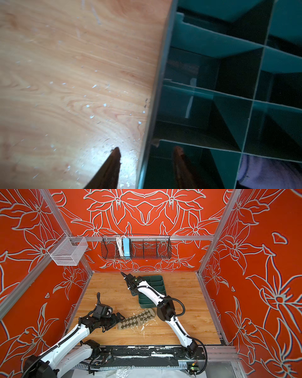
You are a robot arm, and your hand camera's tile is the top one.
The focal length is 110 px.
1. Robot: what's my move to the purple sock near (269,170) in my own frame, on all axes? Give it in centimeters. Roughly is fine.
16 to the right; 6 down; 2 forward
